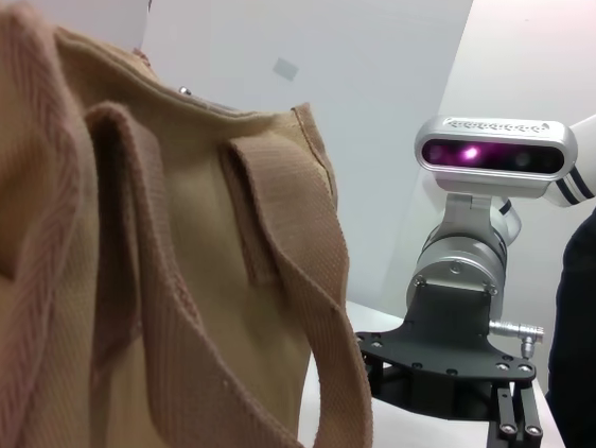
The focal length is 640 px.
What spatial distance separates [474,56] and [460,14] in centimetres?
130.6

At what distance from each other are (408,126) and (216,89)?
9.75 inches

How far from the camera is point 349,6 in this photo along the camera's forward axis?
0.785m

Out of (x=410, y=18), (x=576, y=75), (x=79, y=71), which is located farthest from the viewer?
(x=576, y=75)

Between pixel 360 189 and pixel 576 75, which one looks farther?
pixel 576 75

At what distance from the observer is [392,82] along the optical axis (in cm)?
80.3

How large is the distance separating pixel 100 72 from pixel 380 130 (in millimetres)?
689

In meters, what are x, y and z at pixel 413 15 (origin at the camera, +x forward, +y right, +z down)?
(0.779, 0.137, -0.249)

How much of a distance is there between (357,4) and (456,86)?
1.323m

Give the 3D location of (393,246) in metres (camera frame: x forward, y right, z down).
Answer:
(0.861, 0.128, 0.031)

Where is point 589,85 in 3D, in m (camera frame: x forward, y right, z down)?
(1.986, 0.887, -0.422)

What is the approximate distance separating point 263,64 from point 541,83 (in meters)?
1.445

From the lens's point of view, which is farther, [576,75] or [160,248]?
[576,75]

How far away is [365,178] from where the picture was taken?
0.839 m

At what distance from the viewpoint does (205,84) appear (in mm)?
827

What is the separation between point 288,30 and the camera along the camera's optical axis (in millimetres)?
801

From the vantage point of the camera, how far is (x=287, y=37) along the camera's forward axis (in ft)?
2.635

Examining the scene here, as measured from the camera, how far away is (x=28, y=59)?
0.382 feet

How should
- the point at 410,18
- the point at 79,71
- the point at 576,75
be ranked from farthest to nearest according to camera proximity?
the point at 576,75 > the point at 410,18 > the point at 79,71

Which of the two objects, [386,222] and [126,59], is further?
[386,222]

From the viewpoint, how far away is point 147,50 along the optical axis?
825 millimetres

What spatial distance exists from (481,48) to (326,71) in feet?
4.412

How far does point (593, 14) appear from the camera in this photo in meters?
1.941
